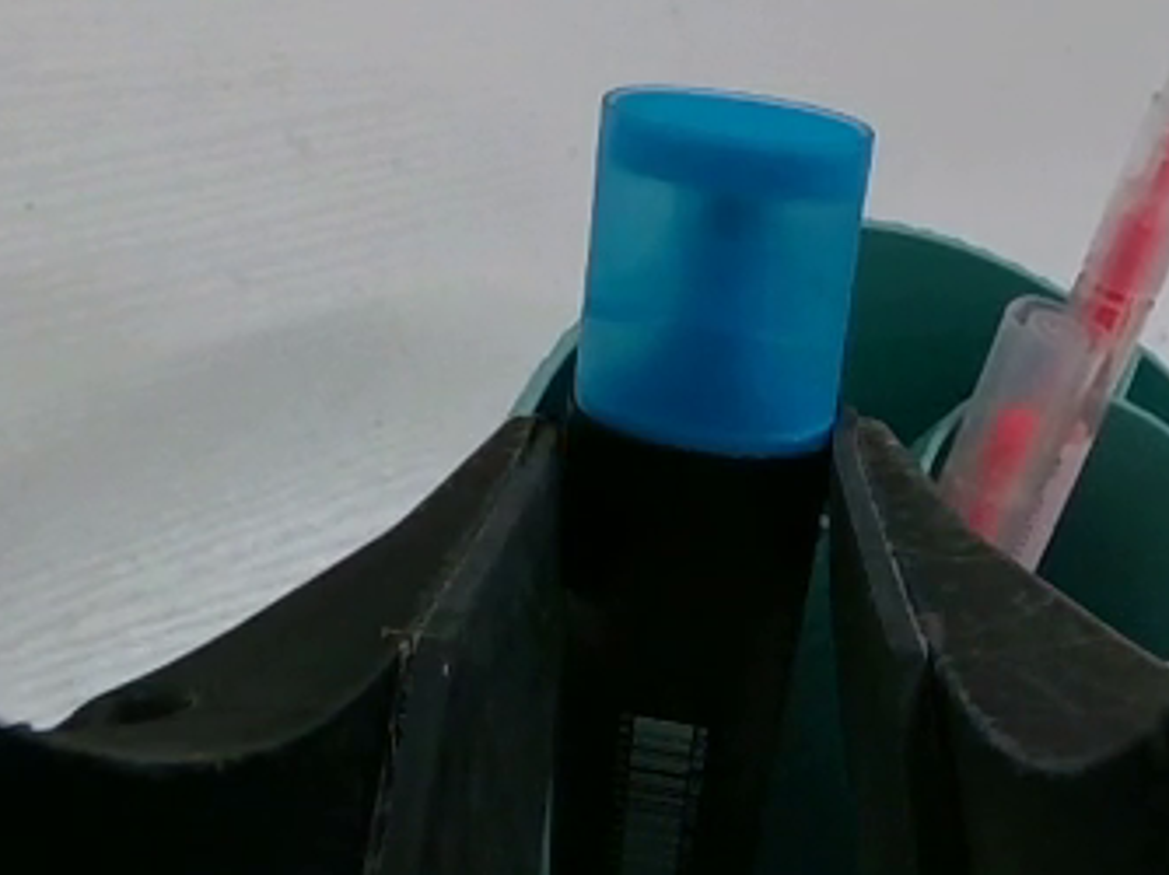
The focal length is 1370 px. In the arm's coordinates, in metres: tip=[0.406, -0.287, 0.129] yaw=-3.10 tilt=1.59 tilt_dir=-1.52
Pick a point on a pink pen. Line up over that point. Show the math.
Pink pen: pixel (1062, 362)
Going straight down, the gripper lands at: (702, 445)
Offset right in the picture: about 0.039 m
Offset up in the picture: about 0.014 m
Picture right, in the arm's axes = (cos(yaw), sin(yaw)) = (cos(-3.10), sin(-3.10)) = (-0.999, -0.042)
Picture up, in the arm's axes = (-sin(yaw), cos(yaw)) = (0.042, -0.999)
Move = offset right * picture right + offset up * picture up = 0.039 * (-0.999, -0.042) + 0.014 * (0.042, -0.999) = (-0.038, -0.016) m
Goal = tip + move = (0.406, -0.287) + (-0.038, -0.016) = (0.368, -0.303) m
Length of the move = sqrt((-0.038)^2 + (-0.016)^2) = 0.041 m
Lined up to begin with (within 0.02 m)? 0.041 >= 0.02, so no
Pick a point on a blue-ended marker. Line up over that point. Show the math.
Blue-ended marker: pixel (726, 215)
Going straight down, the gripper lands at: (702, 445)
Offset right in the picture: about -0.013 m
Offset up in the picture: about 0.002 m
Picture right, in the arm's axes = (cos(yaw), sin(yaw)) = (cos(-3.10), sin(-3.10)) = (-0.999, -0.042)
Picture up, in the arm's axes = (-sin(yaw), cos(yaw)) = (0.042, -0.999)
Move = offset right * picture right + offset up * picture up = -0.013 * (-0.999, -0.042) + 0.002 * (0.042, -0.999) = (0.013, -0.001) m
Goal = tip + move = (0.406, -0.287) + (0.013, -0.001) = (0.419, -0.288) m
Length of the move = sqrt(0.013^2 + (-0.001)^2) = 0.013 m
Lined up to begin with (within 0.02 m)? 0.013 < 0.02, so yes
